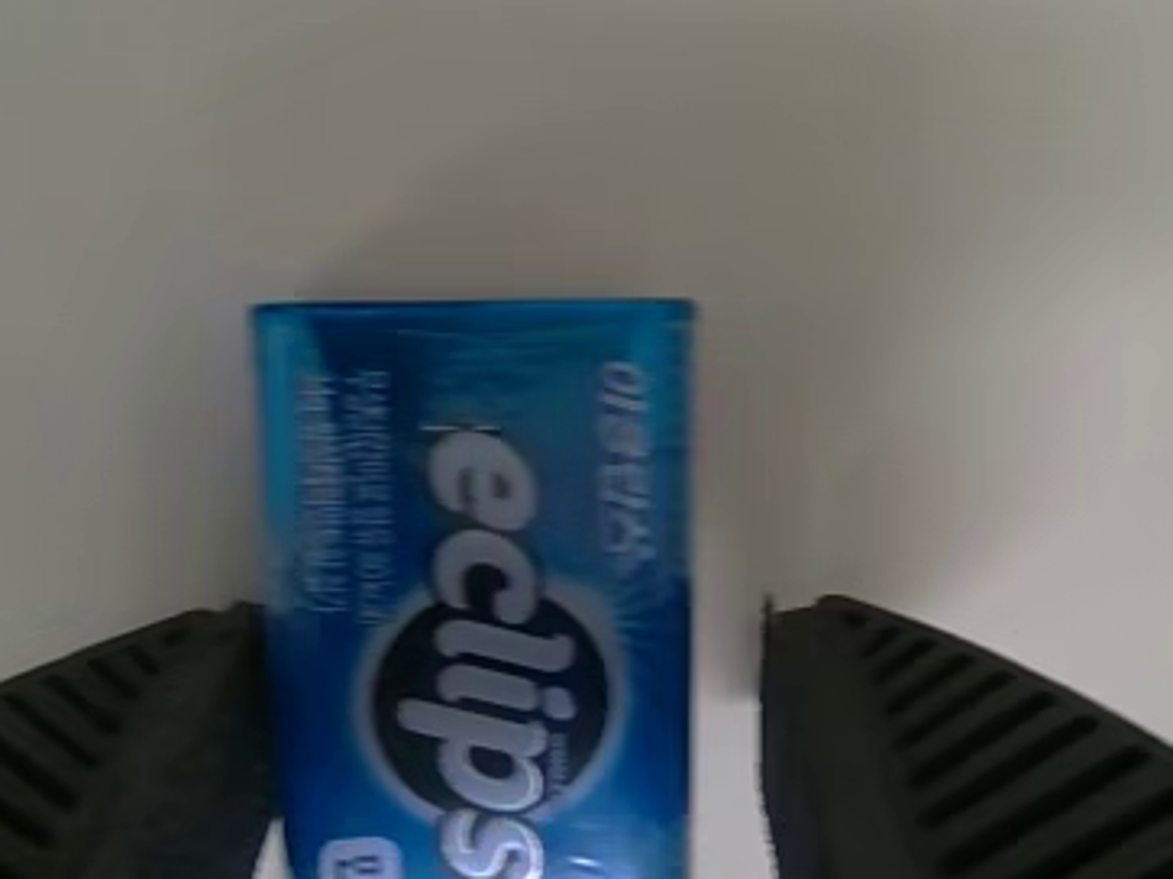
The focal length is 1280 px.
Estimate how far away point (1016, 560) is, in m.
0.141
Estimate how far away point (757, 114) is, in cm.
12.7
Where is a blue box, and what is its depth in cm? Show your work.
Location: (479, 460)
Opposite edges: (272, 713), (686, 706)
Apparent span = √((686 − 272)² + (713 − 706)²) = 414 px
Physical span ≈ 3.4 cm
Distance from the camera = focal length × physical span / apparent span = 1280 × 3.4 / 414 = 10.5 cm
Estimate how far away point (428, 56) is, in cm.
12.1
